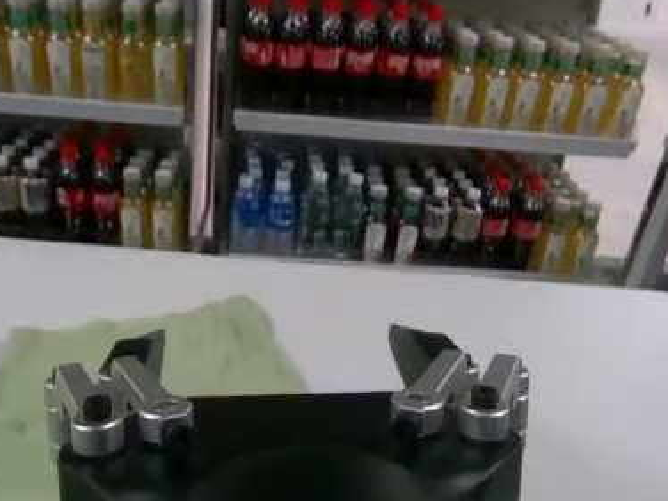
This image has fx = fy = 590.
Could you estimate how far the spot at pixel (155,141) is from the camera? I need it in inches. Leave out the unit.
55.8

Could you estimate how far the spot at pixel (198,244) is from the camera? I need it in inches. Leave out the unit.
50.8

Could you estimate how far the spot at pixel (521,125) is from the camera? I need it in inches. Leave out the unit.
51.2

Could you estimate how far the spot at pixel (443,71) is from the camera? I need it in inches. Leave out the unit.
49.4

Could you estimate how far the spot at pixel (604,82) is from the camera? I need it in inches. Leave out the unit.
50.3

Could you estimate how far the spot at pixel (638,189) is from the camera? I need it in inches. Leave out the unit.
62.0

